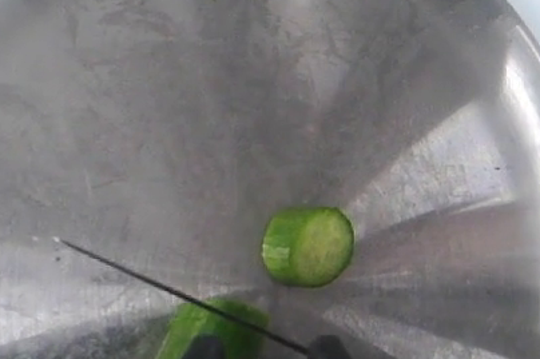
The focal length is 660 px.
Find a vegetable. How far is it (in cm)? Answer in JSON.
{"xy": [308, 246], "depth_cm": 17.7}
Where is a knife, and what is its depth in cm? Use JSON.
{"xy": [169, 288], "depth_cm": 17.1}
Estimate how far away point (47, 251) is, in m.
0.159
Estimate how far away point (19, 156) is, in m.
0.159
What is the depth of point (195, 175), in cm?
17.7
